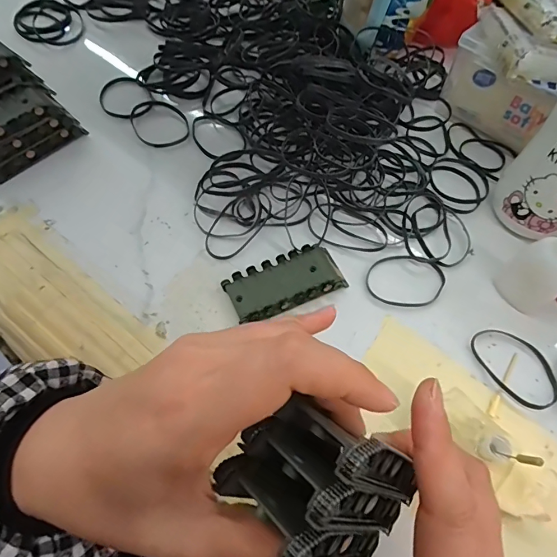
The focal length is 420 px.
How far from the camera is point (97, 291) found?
0.338 metres

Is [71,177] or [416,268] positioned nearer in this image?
[416,268]

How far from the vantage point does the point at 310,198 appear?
0.386m

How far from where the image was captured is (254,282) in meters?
0.338

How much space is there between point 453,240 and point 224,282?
0.208 metres

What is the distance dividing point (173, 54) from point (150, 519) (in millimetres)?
488

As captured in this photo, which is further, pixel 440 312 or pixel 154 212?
pixel 154 212

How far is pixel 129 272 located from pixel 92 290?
3.2 cm

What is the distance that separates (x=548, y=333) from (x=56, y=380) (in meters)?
0.354

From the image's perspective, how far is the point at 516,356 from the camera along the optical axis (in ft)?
1.070

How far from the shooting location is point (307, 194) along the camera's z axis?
38.1cm

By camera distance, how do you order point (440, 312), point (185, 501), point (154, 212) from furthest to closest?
1. point (154, 212)
2. point (440, 312)
3. point (185, 501)

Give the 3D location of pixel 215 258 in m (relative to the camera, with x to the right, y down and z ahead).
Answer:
(-0.054, -0.017, 0.357)

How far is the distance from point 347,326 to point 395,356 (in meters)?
0.044

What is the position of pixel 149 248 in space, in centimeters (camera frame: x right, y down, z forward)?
(-11.2, -2.6, 36.4)

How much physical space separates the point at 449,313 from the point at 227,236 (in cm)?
19.9

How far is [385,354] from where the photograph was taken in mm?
324

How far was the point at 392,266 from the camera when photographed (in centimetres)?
36.0

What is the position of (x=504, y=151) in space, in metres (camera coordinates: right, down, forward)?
(0.238, -0.134, 0.437)

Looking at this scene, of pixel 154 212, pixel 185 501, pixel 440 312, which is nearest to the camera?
pixel 185 501

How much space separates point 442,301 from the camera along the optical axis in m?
0.347

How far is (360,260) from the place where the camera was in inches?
14.25

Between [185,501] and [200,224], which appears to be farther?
[200,224]
